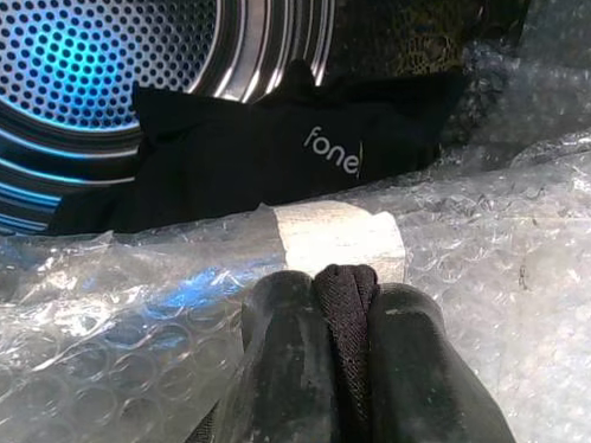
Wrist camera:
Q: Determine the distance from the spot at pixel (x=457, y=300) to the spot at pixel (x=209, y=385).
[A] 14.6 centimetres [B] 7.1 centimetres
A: [B]
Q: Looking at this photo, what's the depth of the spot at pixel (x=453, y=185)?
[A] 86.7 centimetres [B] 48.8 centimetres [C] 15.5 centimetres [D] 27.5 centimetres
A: [C]
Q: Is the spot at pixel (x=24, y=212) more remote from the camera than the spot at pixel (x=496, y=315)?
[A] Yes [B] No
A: [A]
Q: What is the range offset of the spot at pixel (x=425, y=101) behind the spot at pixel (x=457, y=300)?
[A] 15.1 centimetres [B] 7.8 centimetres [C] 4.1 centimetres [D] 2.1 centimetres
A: [A]
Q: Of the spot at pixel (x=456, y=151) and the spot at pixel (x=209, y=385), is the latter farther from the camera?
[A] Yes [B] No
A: [B]
